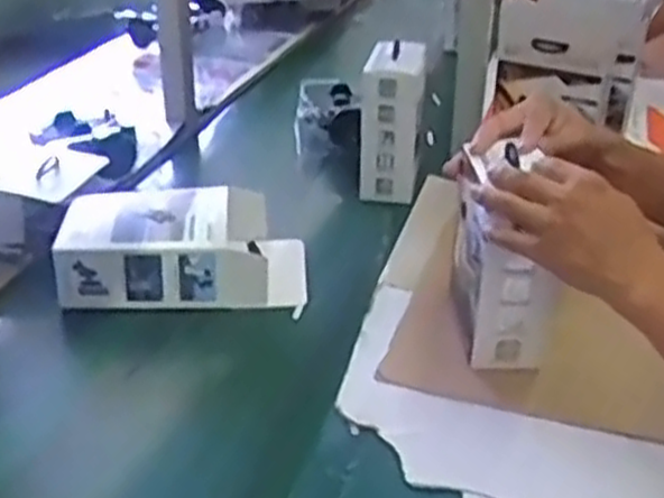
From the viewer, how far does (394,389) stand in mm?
806

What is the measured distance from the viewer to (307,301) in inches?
37.42

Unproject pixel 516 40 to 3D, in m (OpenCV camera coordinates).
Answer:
(0.229, -0.258, 1.089)

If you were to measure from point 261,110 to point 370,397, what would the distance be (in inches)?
36.80

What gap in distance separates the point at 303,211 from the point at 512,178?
0.688 metres

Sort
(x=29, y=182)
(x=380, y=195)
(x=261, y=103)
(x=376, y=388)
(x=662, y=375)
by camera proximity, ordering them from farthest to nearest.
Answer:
(x=261, y=103) → (x=380, y=195) → (x=29, y=182) → (x=376, y=388) → (x=662, y=375)

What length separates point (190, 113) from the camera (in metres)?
1.397

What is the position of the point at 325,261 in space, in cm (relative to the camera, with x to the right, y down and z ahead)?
(-0.7, 1.5, 100.1)

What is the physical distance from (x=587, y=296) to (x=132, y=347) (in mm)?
465

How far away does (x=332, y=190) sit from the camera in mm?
1351

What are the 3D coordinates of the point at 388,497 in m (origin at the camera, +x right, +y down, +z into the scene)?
(0.044, 0.193, 0.682)

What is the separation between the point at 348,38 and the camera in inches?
81.64

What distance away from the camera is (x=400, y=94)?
1119 millimetres

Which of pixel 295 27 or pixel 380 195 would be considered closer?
pixel 380 195

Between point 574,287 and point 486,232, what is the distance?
96 millimetres

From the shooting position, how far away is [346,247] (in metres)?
1.047

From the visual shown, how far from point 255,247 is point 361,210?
10.24 inches

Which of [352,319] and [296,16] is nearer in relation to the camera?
[352,319]

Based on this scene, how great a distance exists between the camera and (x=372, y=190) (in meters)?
1.192

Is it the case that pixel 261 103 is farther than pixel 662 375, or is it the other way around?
pixel 261 103

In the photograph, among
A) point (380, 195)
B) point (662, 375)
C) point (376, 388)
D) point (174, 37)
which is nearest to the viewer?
point (662, 375)

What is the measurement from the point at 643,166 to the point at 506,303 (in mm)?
274

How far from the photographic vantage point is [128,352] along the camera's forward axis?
915 millimetres
